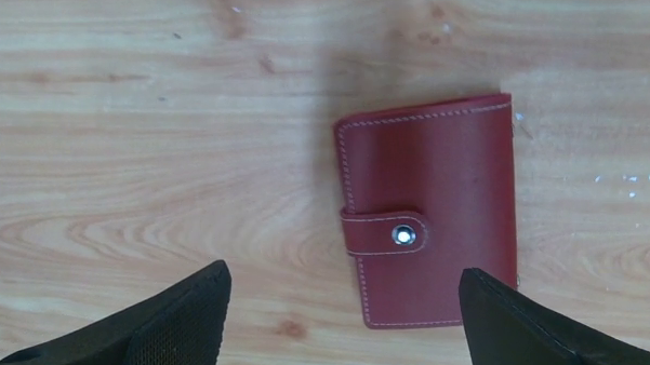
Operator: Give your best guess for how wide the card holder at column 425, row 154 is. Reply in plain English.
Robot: Edge to edge, the card holder at column 425, row 154 spans 7.7 cm.
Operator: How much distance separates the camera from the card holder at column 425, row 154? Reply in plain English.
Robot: Seen from the camera, the card holder at column 425, row 154 lies at a depth of 19.9 cm.
